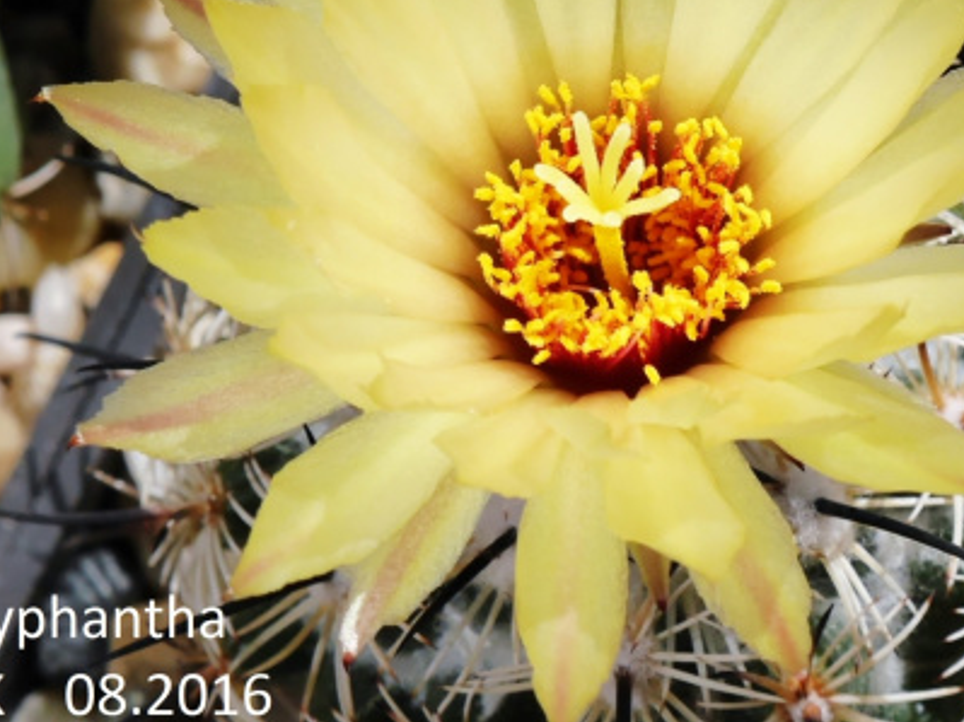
width of the flower center seen at (622, 240) ... 0.7 in.
dist the flower center seen at (622, 240) to the yellow petal seen at (926, 303) ... 0.9 in.
